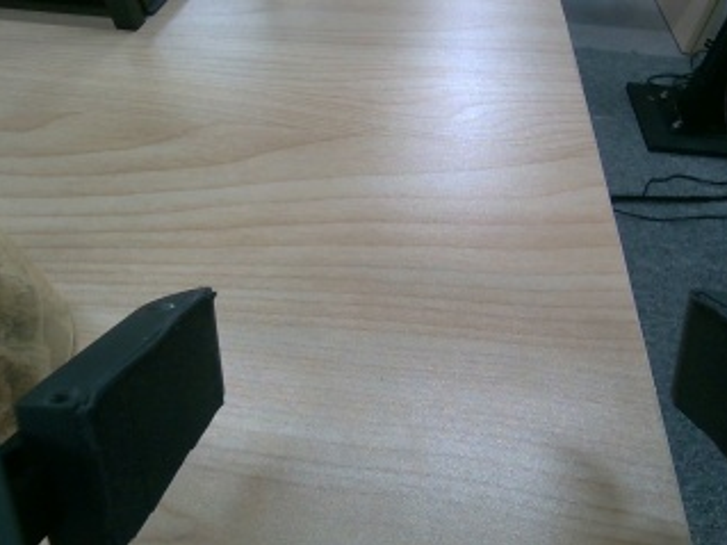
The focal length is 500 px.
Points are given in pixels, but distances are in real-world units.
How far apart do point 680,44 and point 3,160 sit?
194.0cm

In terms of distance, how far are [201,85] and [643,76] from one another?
162.1 cm

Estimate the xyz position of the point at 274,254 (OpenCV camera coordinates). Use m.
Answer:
(-0.026, -0.005, 0.149)

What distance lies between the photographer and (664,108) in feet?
4.217

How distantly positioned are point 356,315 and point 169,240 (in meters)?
0.063

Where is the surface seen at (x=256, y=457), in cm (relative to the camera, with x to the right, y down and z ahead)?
(-2.4, 4.1, 11.3)

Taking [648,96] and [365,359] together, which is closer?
[365,359]

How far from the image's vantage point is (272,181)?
0.169 meters

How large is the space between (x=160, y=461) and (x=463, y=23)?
23.3cm

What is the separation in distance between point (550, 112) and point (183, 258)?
14.5 cm

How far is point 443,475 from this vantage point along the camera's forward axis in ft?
0.356

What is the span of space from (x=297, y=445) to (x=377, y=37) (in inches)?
7.42

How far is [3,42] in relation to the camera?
0.230 meters

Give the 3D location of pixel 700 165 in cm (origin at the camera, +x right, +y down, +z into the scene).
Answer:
(85.0, -27.0, 117.5)

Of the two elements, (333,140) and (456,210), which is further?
(333,140)

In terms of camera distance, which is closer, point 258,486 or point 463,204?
point 258,486

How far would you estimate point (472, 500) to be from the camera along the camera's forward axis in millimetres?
105

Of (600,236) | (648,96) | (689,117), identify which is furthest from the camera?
(648,96)

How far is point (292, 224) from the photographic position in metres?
0.157

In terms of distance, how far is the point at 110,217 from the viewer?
16.1cm

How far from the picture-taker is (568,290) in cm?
13.8

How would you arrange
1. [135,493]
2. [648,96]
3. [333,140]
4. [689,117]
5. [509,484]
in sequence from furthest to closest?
[648,96] > [689,117] > [333,140] > [509,484] > [135,493]

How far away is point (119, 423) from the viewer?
0.064 metres
